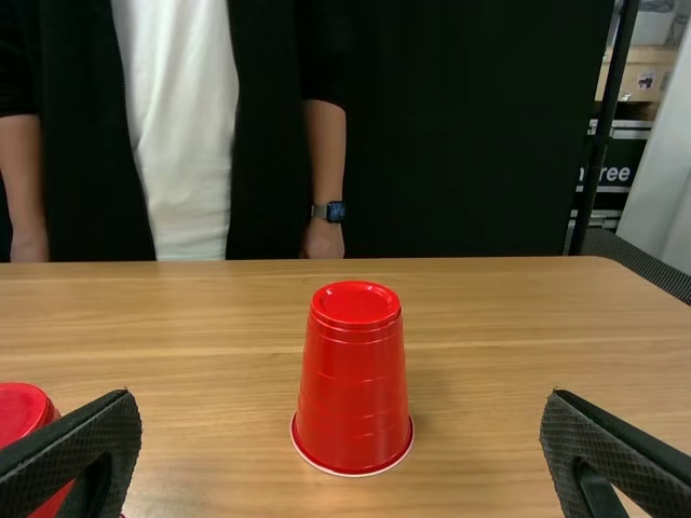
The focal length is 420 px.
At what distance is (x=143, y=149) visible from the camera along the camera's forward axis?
606 millimetres

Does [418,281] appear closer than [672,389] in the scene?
No

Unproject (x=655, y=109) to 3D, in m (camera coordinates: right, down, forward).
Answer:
(1.352, -0.646, 1.765)

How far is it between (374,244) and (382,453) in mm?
664

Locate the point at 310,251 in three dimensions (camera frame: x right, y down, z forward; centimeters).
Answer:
(-5.0, -1.6, 75.1)

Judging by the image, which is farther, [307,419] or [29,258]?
[29,258]

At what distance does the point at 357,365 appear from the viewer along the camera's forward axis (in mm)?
270

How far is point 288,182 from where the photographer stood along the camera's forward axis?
677 millimetres

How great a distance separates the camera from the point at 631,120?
179.0cm

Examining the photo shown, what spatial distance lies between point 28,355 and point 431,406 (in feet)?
1.299

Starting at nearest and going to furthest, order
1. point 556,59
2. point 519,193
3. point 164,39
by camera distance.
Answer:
point 164,39, point 556,59, point 519,193

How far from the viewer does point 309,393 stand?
295 millimetres

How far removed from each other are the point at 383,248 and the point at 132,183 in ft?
1.726

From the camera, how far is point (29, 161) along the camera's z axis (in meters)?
0.648

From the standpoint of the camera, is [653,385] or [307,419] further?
[653,385]

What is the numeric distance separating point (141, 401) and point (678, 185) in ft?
6.992

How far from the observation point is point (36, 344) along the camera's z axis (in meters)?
0.434

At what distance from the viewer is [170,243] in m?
0.666

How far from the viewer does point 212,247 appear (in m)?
0.679

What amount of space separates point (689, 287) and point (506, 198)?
0.953 m

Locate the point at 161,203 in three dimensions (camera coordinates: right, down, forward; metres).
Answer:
(-0.271, -0.088, 0.639)

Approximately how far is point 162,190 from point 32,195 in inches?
8.75

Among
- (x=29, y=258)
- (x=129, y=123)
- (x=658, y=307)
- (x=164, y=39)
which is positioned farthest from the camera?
(x=29, y=258)
